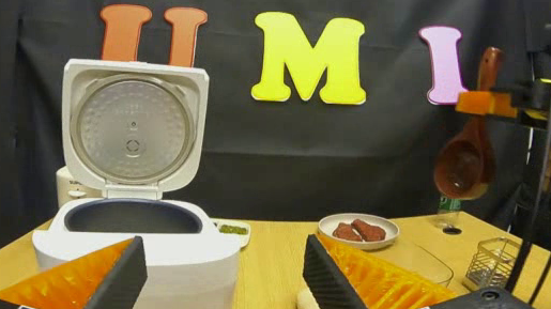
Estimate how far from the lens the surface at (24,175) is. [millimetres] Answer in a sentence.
Along the camera's viewing axis, the surface at (24,175) is 834 mm out.
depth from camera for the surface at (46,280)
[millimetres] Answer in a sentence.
Along the camera's viewing axis, the surface at (46,280) is 96 mm out.
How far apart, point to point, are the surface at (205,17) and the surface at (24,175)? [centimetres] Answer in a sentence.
The distance from the surface at (205,17) to the surface at (24,175) is 78 cm.
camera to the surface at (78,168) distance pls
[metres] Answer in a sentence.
The range from the camera to the surface at (78,168) is 0.48 m.
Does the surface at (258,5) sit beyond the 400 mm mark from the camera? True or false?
True.
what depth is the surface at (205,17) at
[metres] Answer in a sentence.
Relative to the camera, the surface at (205,17) sits at a depth of 0.87 m.
